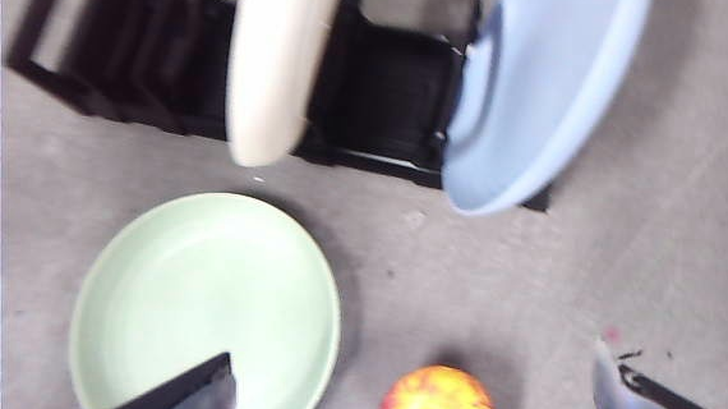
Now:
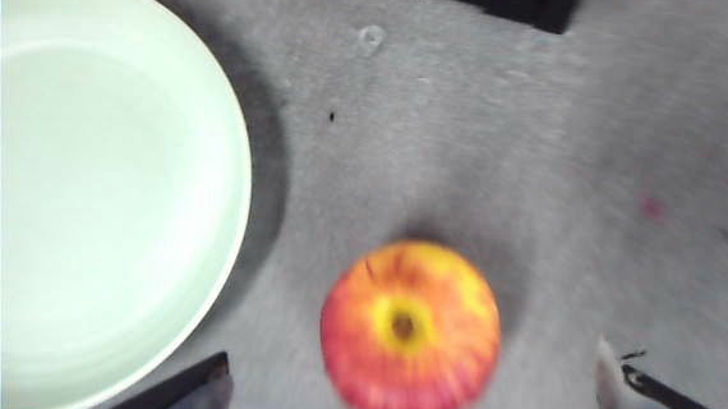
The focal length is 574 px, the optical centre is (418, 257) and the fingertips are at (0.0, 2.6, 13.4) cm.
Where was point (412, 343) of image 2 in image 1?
out of view
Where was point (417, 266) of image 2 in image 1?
[435, 381]
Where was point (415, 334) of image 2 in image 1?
out of view
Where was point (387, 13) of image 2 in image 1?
[426, 203]
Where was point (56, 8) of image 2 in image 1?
[218, 214]
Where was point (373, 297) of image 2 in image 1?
[408, 401]
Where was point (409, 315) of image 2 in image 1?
out of view
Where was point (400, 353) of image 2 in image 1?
out of view
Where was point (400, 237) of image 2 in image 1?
[435, 356]
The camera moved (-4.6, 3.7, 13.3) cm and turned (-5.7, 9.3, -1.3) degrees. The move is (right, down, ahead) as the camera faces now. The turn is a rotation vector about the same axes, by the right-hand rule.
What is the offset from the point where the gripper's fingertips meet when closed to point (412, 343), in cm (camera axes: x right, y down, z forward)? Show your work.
Same point in image 1: out of view, so can't triangulate
Estimated depth ≈ 20.6 cm
Right of the camera = (x − centre x) × depth / focal length = (412 − 418) × 20.6 / 574 = -0.2 cm
Down from the camera = (y − centre y) × depth / focal length = (343 − 257) × 20.6 / 574 = 3.1 cm
From the fingertips = (right, down, depth) − fingertips = (-0.2, 3.1, 20.6) − (0.0, 2.6, 13.4) = (-0.2, 0.5, 7.2) cm
Would the fingertips close on that exact spot? no
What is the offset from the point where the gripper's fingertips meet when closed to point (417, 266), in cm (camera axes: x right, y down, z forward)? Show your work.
Same point in image 1: (435, 381)
Lens distortion: small
Corrected for the turn = (435, 381) rotated by (5.7, -9.3, 1.3) degrees = (340, 322)
Shift in x = 340 − 417 = -77 px
Pixels from centre = 340 − 418 = -78 px
Depth = (focal length × move right − pixels from centre × move ahead) / shift = (574 × (-4.6) − (-78) × 13.3) / (-77) = (-2640.4 − (-1037.4)) / (-77) = -1603 / (-77) = 20.8 cm
Right of the camera = (x − centre x) × depth / focal length = (417 − 418) × 20.8 / 574 = 0.0 cm
Down from the camera = (y − centre y) × depth / focal length = (266 − 257) × 20.8 / 574 = 0.3 cm
From the fingertips = (right, down, depth) − fingertips = (0.0, 0.3, 20.8) − (0.0, 2.6, 13.4) = (0.0, -2.3, 7.4) cm
Would the fingertips close on that exact spot? no
